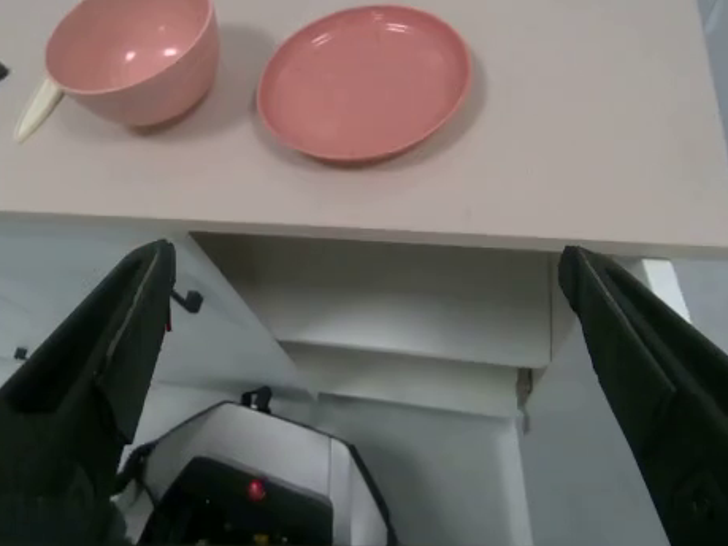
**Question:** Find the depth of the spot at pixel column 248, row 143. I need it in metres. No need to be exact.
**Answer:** About 0.43 metres.

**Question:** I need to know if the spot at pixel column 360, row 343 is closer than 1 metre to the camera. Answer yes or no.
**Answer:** Yes

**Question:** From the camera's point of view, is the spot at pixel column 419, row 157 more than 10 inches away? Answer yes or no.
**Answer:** Yes

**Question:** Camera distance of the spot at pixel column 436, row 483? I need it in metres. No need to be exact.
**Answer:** Depth: 1.02 metres.

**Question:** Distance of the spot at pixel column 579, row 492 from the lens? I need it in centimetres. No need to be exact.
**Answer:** Maybe 58 centimetres.

